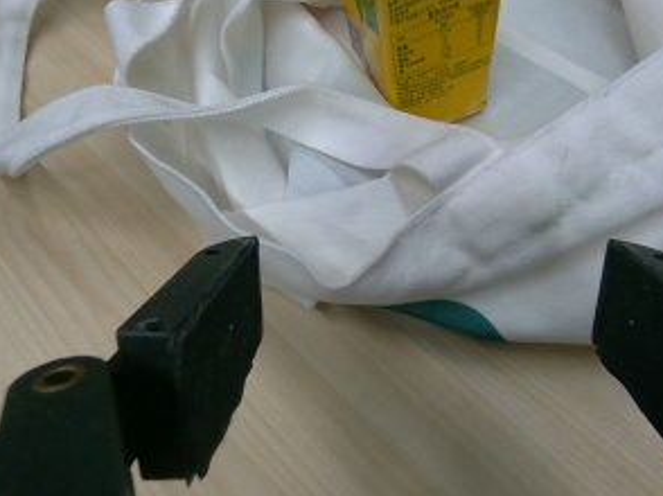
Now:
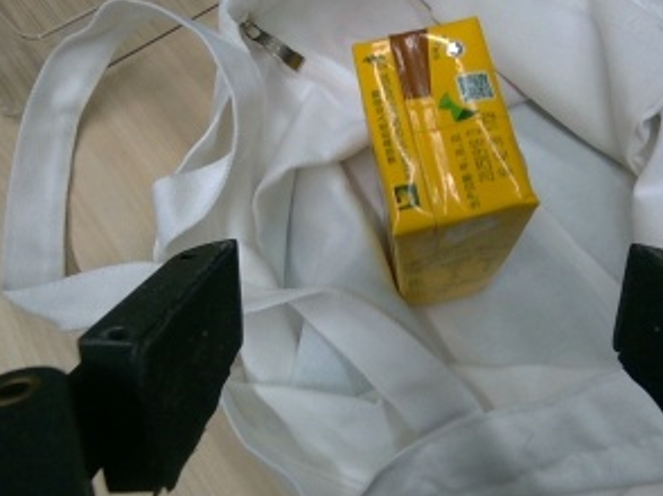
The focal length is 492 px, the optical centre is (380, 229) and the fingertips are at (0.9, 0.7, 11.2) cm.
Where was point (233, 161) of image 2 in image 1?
out of view
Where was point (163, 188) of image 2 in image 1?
[117, 8]
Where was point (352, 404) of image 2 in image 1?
[356, 190]
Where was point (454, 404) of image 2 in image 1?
[470, 147]
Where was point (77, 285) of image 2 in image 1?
[30, 124]
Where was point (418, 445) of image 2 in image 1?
[438, 200]
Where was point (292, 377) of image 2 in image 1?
[284, 196]
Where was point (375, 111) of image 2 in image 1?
out of view
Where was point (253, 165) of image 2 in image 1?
[217, 7]
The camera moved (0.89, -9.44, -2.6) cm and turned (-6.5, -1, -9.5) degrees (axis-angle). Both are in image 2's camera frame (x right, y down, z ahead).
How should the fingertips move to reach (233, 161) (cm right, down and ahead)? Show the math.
Same point in image 1: out of view, so can't triangulate
Estimated depth ≈ 19.5 cm
Right of the camera = (x - centre x) * depth / focal length = (233 - 380) * 19.5 / 492 = -5.8 cm
Down from the camera = (y - centre y) * depth / focal length = (161 - 229) * 19.5 / 492 = -2.7 cm
From the fingertips = (right, down, depth) - fingertips = (-5.8, -2.7, 19.5) - (0.9, 0.7, 11.2) = (-6.7, -3.4, 8.3) cm
Would the fingertips close on that exact spot? no
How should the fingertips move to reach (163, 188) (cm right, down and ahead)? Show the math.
Same point in image 1: (117, 8)
Lens distortion: small
With the camera's turn undone = (117, 8) rotated by (6.5, 1, 9.5) degrees = (158, -104)
Parallax in y = -104 - 188 = -292 px
Pixels from centre = -104 - 229 = -333 px
Depth = (focal length * move down - pixels from centre * move ahead) / parallax = (492 * (-9.44) - (-333) * (-2.6)) / (-292) = (-4644.48 - 865.8) / (-292) = -5510.28 / (-292) = 18.9 cm
Right of the camera = (x - centre x) * depth / focal length = (163 - 380) * 18.9 / 492 = -8.3 cm
Down from the camera = (y - centre y) * depth / focal length = (188 - 229) * 18.9 / 492 = -1.6 cm
From the fingertips = (right, down, depth) - fingertips = (-8.3, -1.6, 18.9) - (0.9, 0.7, 11.2) = (-9.2, -2.3, 7.7) cm
Would the fingertips close on that exact spot? no
